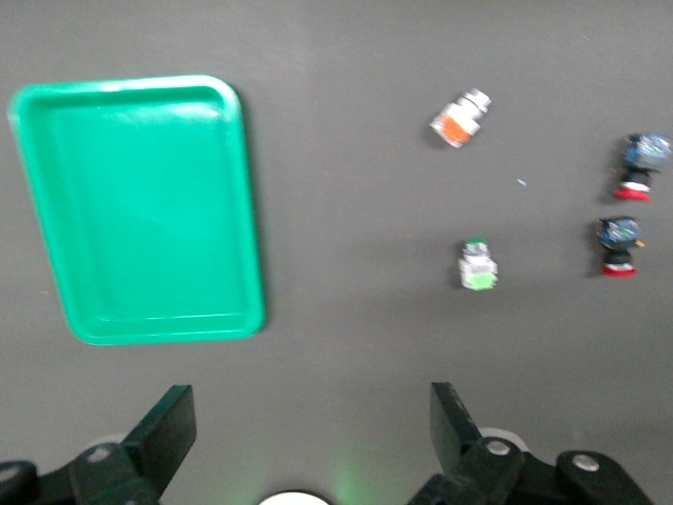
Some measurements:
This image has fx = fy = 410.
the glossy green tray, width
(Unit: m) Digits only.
0.271
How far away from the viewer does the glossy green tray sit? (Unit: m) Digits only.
0.513
